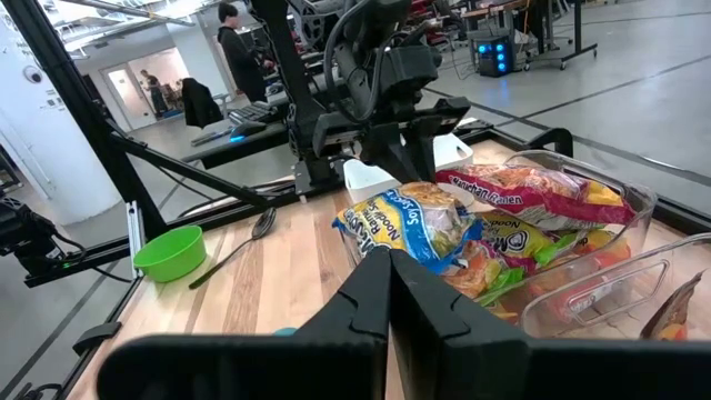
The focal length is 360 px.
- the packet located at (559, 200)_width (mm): 45
